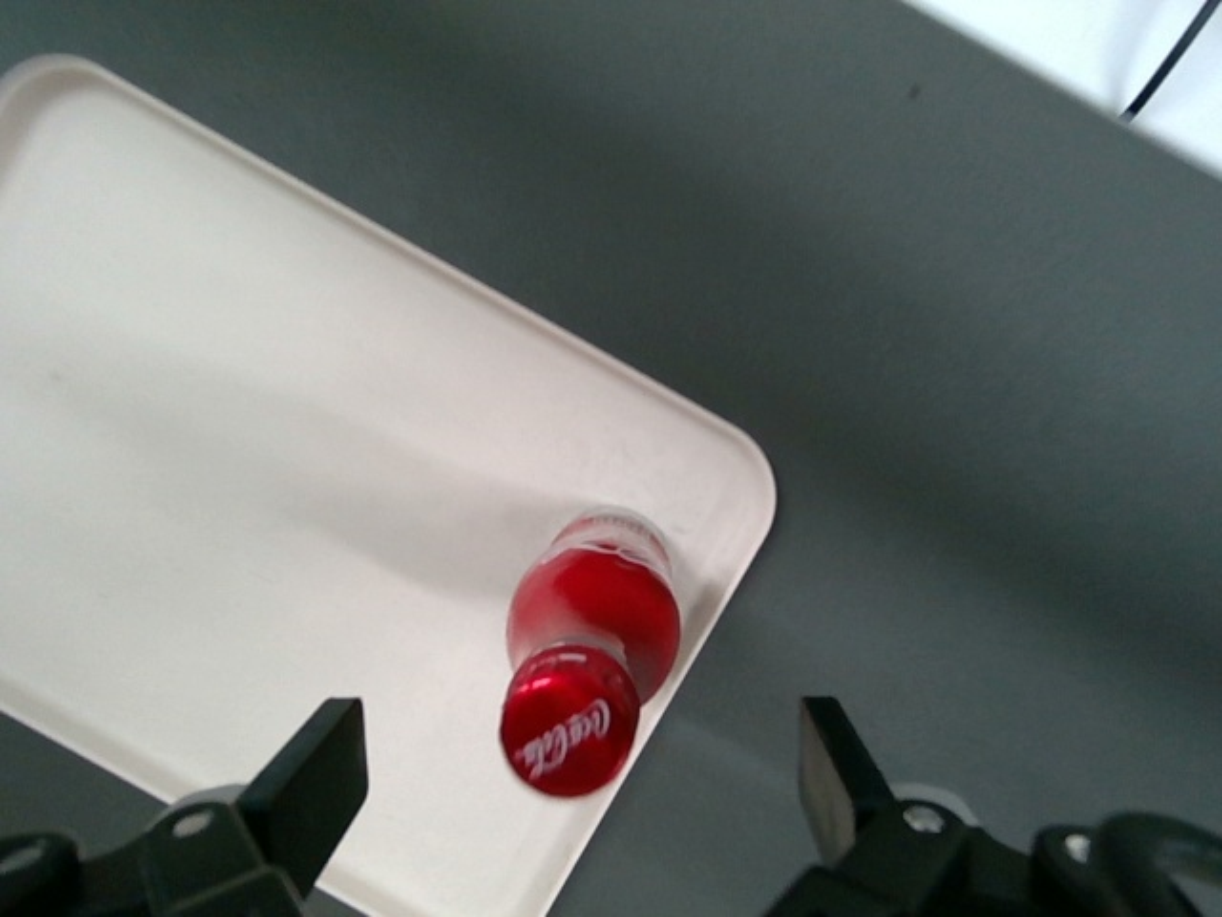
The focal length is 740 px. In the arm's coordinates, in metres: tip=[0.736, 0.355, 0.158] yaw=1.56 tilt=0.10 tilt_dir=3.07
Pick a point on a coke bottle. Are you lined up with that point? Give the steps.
Coke bottle: pixel (585, 660)
Spot straight below the gripper: (574, 709)
Error right in the image ≈ 0.003 m
Error up in the image ≈ 0.009 m
Image right, in the arm's axes = (cos(yaw), sin(yaw)) = (cos(1.56), sin(1.56)) = (0.011, 1.000)
Image up, in the arm's axes = (-sin(yaw), cos(yaw)) = (-1.000, 0.011)
Move = error right × image right + error up × image up = 0.003 × (0.011, 1.000) + 0.009 × (-1.000, 0.011) = (-0.009, 0.003) m
Target = tip + move = (0.736, 0.355) + (-0.009, 0.003) = (0.727, 0.358) m
Distance to move = √((-0.009)² + 0.003²) = 0.009 m
Lined up (within 0.02 m)? 0.009 < 0.02, so yes
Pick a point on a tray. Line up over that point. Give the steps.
Tray: pixel (230, 421)
Spot straight below the gripper: (574, 709)
Error right in the image ≈ -0.163 m
Error up in the image ≈ 0.069 m
Image right, in the arm's axes = (cos(yaw), sin(yaw)) = (cos(1.56), sin(1.56)) = (0.011, 1.000)
Image up, in the arm's axes = (-sin(yaw), cos(yaw)) = (-1.000, 0.011)
Move = error right × image right + error up × image up = -0.163 × (0.011, 1.000) + 0.069 × (-1.000, 0.011) = (-0.071, -0.162) m
Target = tip + move = (0.736, 0.355) + (-0.071, -0.162) = (0.665, 0.193) m
Distance to move = √((-0.071)² + (-0.162)²) = 0.177 m
Lined up before the move (within 0.02 m)? 0.177 ≥ 0.02, so no
